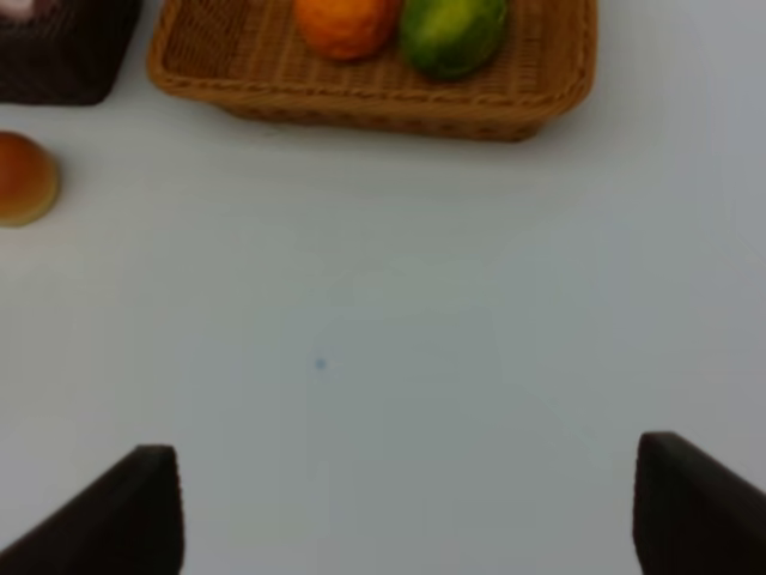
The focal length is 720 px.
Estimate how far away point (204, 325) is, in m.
0.463
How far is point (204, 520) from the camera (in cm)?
40.6
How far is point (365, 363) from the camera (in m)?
0.439
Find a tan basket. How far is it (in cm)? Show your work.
Location: (372, 97)
Edge pixels: (147, 70), (594, 70)
Span in the image = 594 - 147 = 447 px
Physical span ≈ 28.3 cm
Distance from the camera = focal length * physical span / span in the image = 720 * 28.3 / 447 = 45.6 cm
